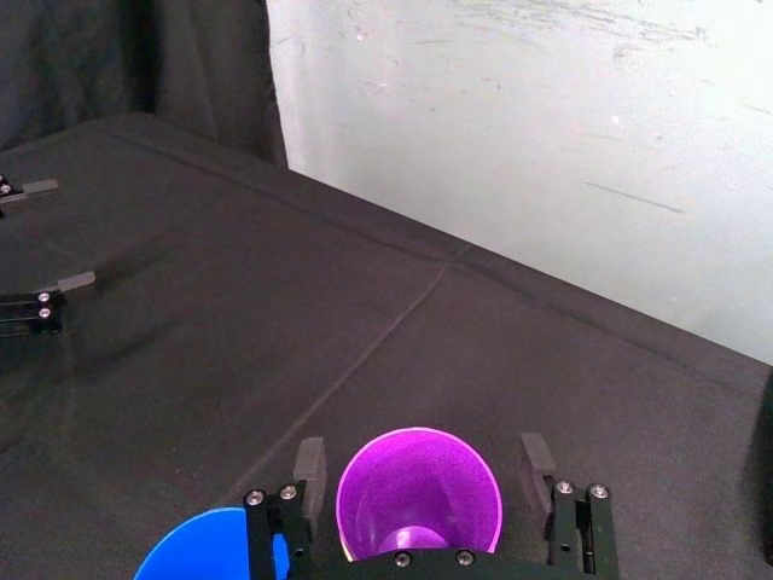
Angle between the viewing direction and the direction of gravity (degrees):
47 deg
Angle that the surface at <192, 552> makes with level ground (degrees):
80 deg
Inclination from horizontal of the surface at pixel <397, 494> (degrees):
81 deg
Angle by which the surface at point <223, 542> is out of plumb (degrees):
9 deg
